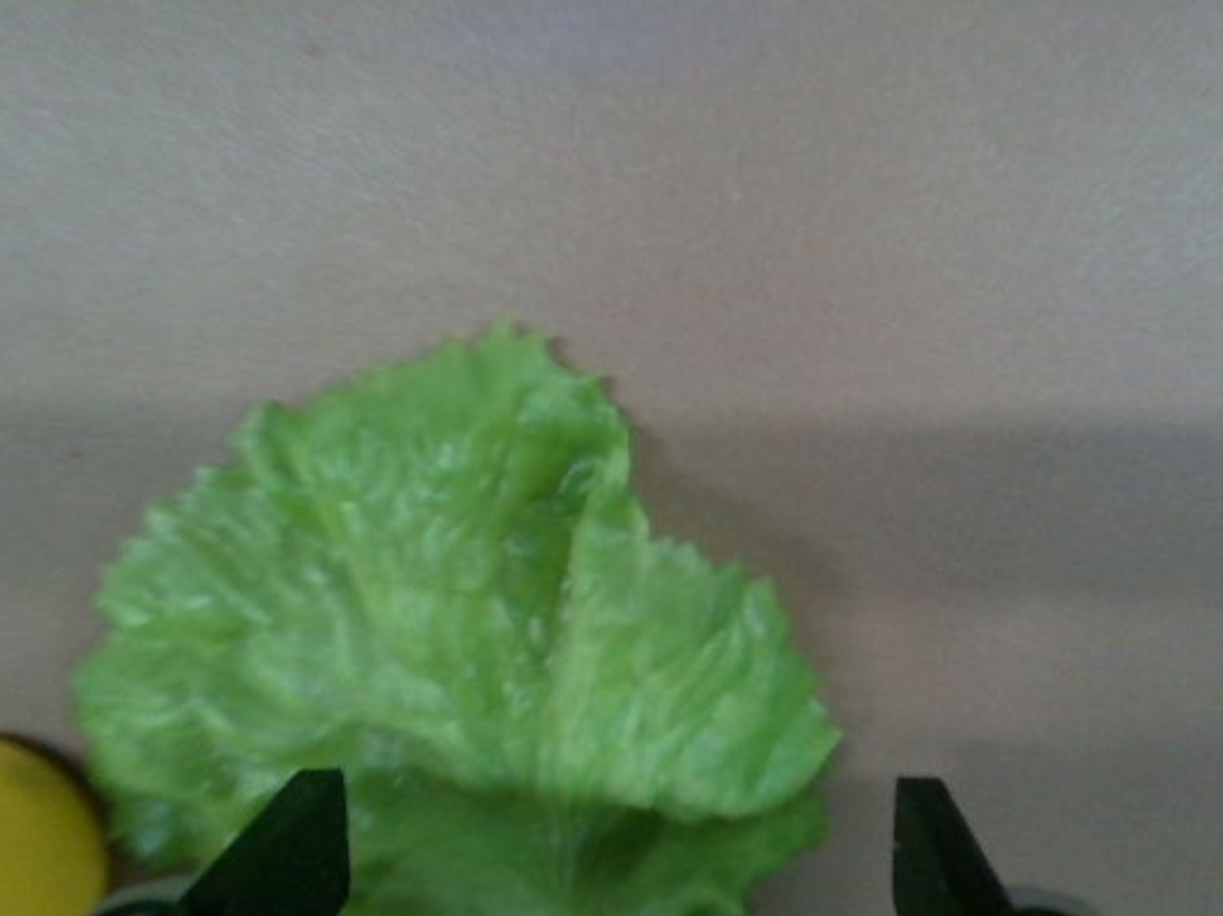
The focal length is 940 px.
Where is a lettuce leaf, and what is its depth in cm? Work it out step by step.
Location: (424, 598)
Edge pixels: (73, 680), (813, 680)
Apparent size = 813 - 73 = 740 px
Actual size ~ 12.2 cm
Distance = focal length * actual size / apparent size = 940 * 12.2 / 740 = 15.5 cm
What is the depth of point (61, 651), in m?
0.16
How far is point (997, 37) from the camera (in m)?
0.15
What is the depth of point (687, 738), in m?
0.15
